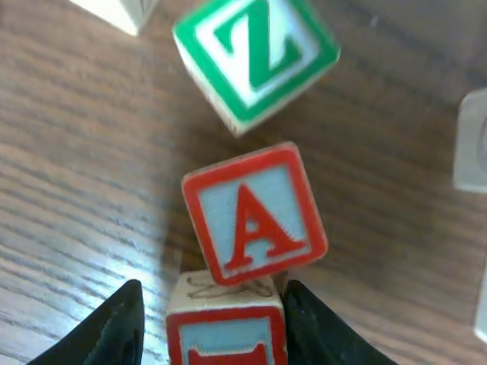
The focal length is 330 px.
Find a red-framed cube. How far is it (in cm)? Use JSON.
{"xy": [249, 196], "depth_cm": 7.9}
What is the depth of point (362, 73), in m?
0.106
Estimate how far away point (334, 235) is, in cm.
10.9
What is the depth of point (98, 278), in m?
0.113
